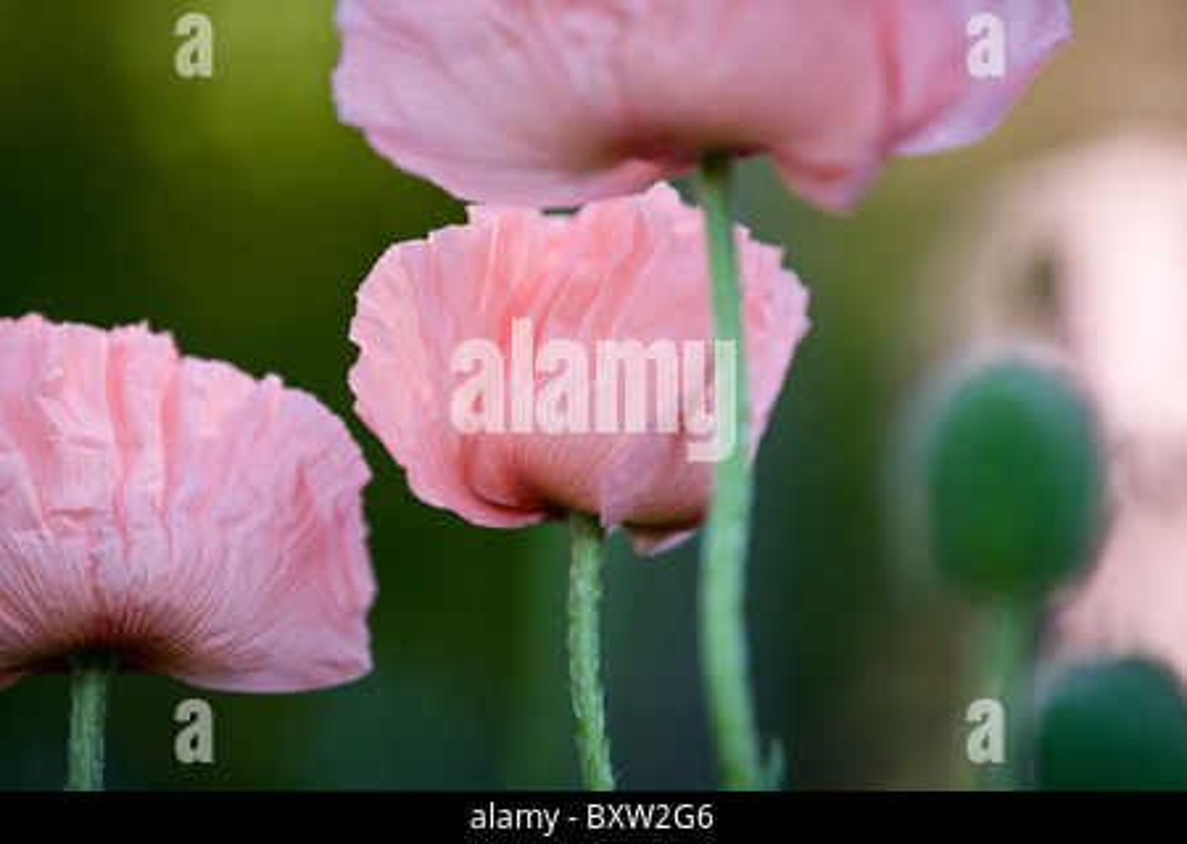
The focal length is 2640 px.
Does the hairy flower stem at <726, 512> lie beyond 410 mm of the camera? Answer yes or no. yes
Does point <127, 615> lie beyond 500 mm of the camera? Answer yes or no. yes
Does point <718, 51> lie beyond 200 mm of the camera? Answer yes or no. yes
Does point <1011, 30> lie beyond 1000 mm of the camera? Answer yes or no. no
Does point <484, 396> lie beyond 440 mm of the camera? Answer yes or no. yes
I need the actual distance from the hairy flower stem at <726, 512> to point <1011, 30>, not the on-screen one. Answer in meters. 0.132 m
